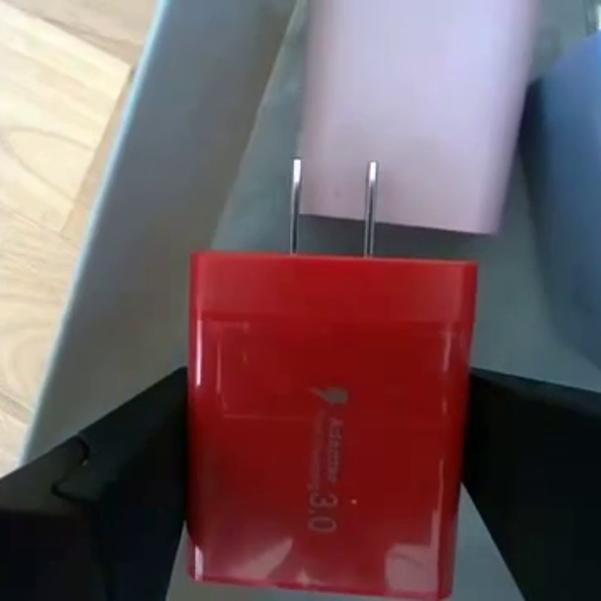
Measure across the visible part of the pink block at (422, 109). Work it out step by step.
Real size ≈ 4.0 cm
Endpoints: (305, 101), (520, 117)
Size in pixels = √((520 − 305)² + (117 − 101)²) = 216 px
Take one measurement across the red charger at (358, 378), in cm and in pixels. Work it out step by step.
Real size ≈ 4.4 cm
Endpoints: (189, 366), (466, 386)
Size in pixels = √((466 − 189)² + (386 − 366)²) = 278 px
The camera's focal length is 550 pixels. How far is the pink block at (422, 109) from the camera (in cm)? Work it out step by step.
Distance from the camera = focal length × real size / size in pixels = 550 × 4.0 / 216 = 10.2 cm
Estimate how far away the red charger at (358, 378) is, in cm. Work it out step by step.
Distance from the camera = focal length × real size / size in pixels = 550 × 4.4 / 278 = 8.7 cm
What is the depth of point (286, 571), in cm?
8.8
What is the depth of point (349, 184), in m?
0.101
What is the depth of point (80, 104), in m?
0.136
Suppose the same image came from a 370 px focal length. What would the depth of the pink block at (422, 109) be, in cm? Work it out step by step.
Distance from the camera = focal length × real size / size in pixels = 370 × 4.0 / 216 = 6.9 cm
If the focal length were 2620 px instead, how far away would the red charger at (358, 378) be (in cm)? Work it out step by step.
Distance from the camera = focal length × real size / size in pixels = 2620 × 4.4 / 278 = 41.5 cm
